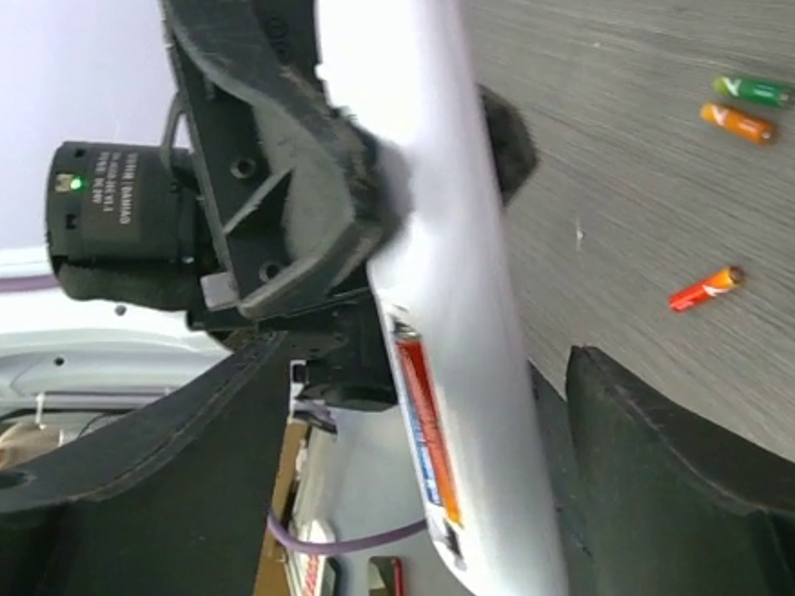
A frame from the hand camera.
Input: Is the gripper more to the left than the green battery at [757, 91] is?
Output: yes
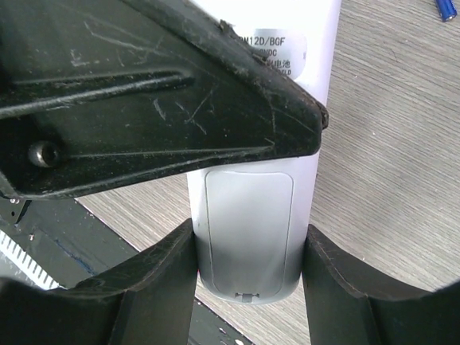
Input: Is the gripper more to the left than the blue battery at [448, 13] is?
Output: yes
